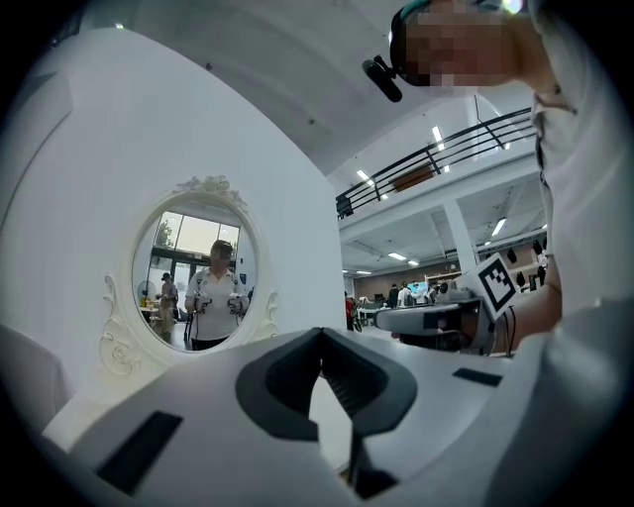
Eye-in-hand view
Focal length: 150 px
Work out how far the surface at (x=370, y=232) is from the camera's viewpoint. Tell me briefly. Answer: Approximately 3.11 meters.
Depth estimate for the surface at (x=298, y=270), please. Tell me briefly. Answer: It's 0.73 meters away.
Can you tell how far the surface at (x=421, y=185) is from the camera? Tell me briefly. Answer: That's 2.08 meters.
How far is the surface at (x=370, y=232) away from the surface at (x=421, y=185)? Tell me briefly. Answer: approx 1.36 meters
